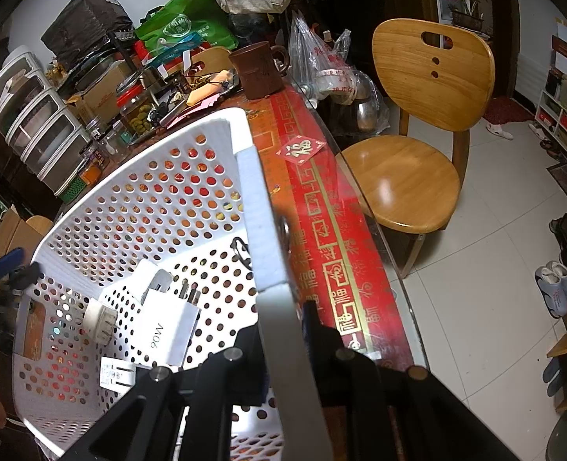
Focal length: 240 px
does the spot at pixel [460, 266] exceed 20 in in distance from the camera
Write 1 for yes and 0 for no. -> 1
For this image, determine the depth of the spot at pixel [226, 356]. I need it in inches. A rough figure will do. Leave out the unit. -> 3
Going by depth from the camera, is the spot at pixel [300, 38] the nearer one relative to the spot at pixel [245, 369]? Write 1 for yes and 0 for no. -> 0
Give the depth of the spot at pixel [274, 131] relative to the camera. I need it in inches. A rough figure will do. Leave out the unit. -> 14
